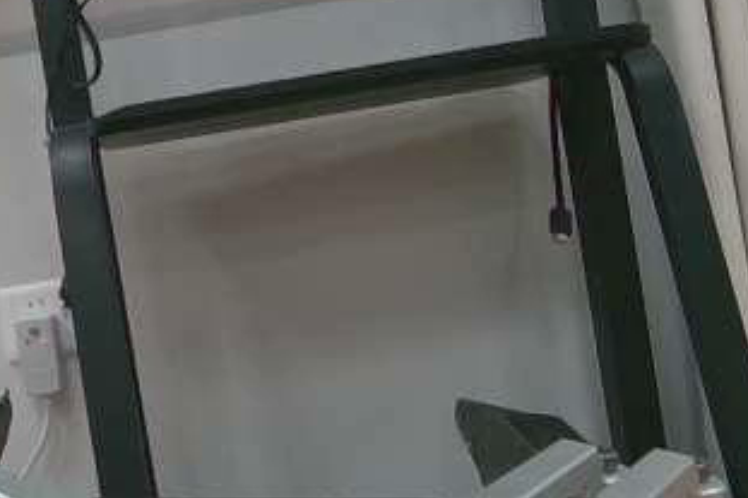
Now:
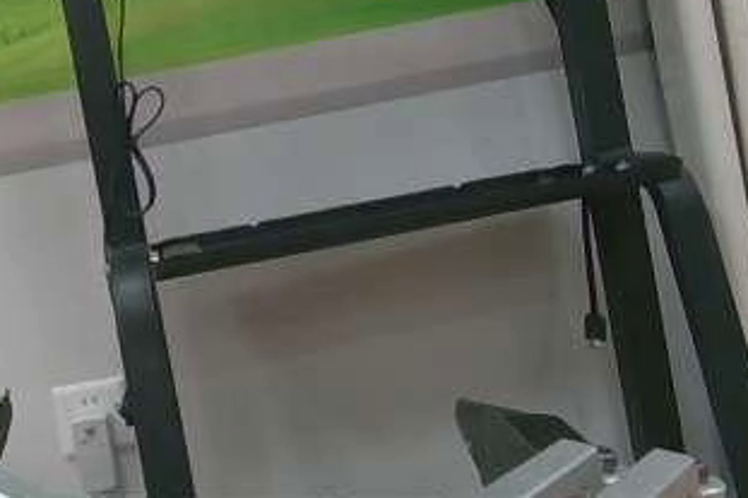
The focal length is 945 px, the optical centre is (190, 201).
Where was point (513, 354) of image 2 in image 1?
[478, 264]
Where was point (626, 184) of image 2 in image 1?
[593, 50]
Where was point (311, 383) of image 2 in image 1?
[268, 290]
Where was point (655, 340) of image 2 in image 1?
[623, 240]
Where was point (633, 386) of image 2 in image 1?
[600, 288]
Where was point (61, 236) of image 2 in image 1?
[9, 131]
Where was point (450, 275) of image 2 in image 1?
[414, 180]
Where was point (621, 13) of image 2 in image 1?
out of view
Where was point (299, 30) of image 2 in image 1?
out of view
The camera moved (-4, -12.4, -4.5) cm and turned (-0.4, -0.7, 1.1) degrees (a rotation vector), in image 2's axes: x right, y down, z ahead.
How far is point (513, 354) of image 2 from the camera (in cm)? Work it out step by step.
Match in image 1: (478, 264)
Lens distortion: small
With the camera's turn undone = (478, 264) rotated by (0.4, 0.7, -1.1) degrees = (492, 252)
Disparity in y = 252 - 354 = -102 px
Pixels from centre = 252 - 201 = 51 px
Depth = (focal length * move down - pixels from centre * move ahead) / disparity = (945 * (-12.4) - 51 * (-4.5)) / (-102) = (-11718 - (-229.5)) / (-102) = -11488.5 / (-102) = 112.6 cm
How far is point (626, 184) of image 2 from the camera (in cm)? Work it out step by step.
Match in image 1: (593, 50)
Lens distortion: small
With the camera's turn undone = (593, 50) rotated by (0.4, 0.7, -1.1) degrees = (604, 35)
Disparity in y = 35 - 184 = -149 px
Pixels from centre = 35 - 201 = -166 px
Depth = (focal length * move down - pixels from centre * move ahead) / disparity = (945 * (-12.4) - (-166) * (-4.5)) / (-149) = (-11718 - 747) / (-149) = -12465 / (-149) = 83.7 cm
